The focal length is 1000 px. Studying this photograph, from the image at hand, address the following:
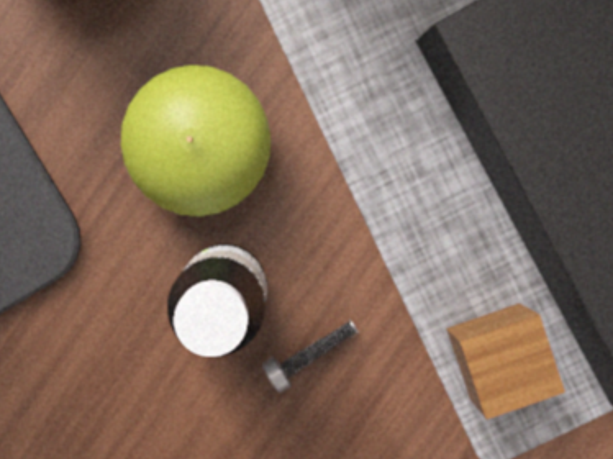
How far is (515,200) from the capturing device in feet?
1.654

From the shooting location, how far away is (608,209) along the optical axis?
1.571 feet

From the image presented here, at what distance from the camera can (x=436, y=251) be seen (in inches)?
21.33

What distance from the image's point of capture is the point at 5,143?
523 mm
